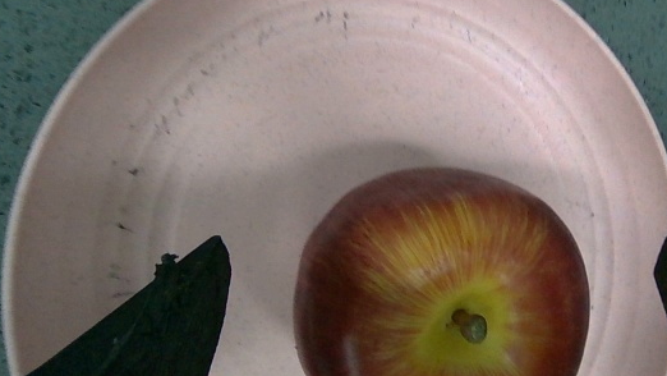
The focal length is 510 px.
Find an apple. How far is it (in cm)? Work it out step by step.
Position in the image: (442, 296)
Edges: (294, 314), (588, 314)
Span in the image = 588 - 294 = 294 px
True span ≈ 7.3 cm
Distance from the camera = focal length · true span / span in the image = 510 · 7.3 / 294 = 12.7 cm
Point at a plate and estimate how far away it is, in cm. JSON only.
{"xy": [314, 62], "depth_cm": 18.7}
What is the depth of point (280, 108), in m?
0.18
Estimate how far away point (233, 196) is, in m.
0.18
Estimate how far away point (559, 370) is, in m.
0.12
